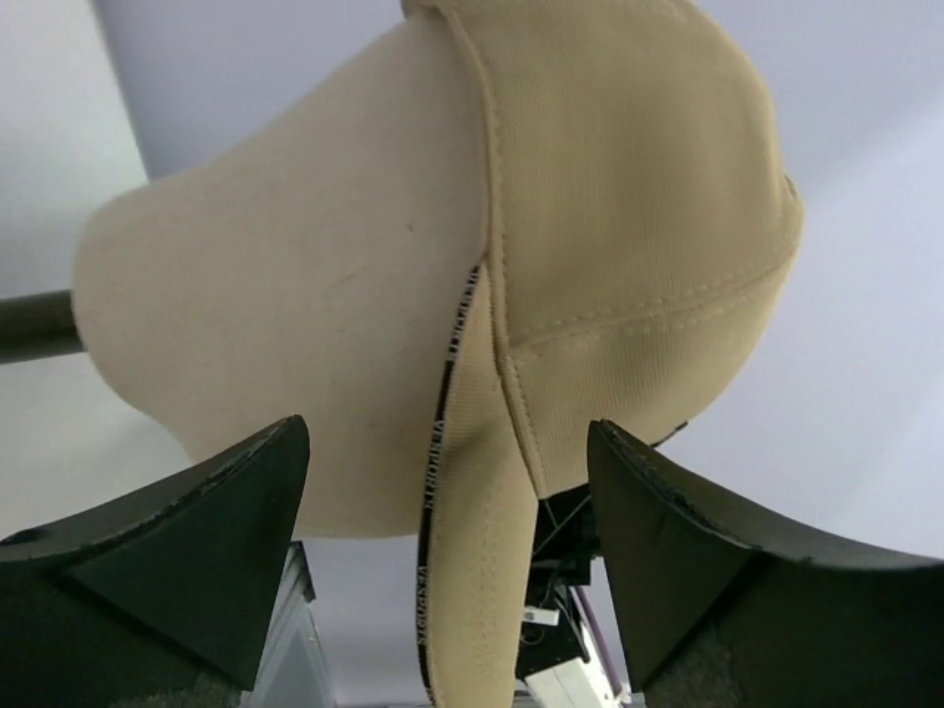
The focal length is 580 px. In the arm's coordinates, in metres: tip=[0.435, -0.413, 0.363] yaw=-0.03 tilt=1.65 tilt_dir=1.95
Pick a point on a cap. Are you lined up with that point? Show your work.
Cap: pixel (605, 129)
Where the gripper would land if lowered straight down: left of the image
Gap right in the image: about -0.059 m (as if seen from straight overhead; perspective puts the point's pixel right of the landing spot)
Gap up in the image: about 0.036 m
Image right, in the arm's axes = (cos(yaw), sin(yaw)) = (cos(-0.03), sin(-0.03)) = (1.000, -0.030)
Image up, in the arm's axes = (-sin(yaw), cos(yaw)) = (0.030, 1.000)
Move = gap right * image right + gap up * image up = -0.059 * (1.000, -0.030) + 0.036 * (0.030, 1.000) = (-0.058, 0.038) m
Target = tip + move = (0.435, -0.413) + (-0.058, 0.038) = (0.377, -0.375) m
Length of the move = sqrt((-0.058)^2 + 0.038^2) = 0.069 m
Lined up (within 0.02 m)? 0.069 >= 0.02, so no
